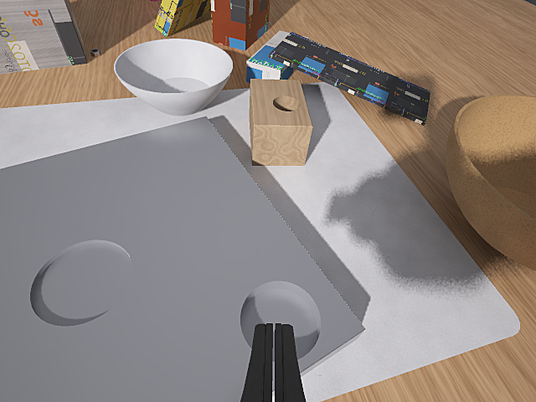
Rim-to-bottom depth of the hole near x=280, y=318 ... 10mm
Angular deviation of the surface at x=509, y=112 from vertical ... 15°
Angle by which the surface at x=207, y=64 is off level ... 55°
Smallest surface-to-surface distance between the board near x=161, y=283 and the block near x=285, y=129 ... 15mm
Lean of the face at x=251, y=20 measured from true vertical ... 0°
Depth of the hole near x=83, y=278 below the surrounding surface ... 3mm
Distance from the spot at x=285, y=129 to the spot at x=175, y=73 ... 165mm
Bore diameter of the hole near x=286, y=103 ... 22mm
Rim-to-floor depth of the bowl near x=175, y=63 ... 31mm
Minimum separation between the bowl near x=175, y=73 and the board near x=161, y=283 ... 14mm
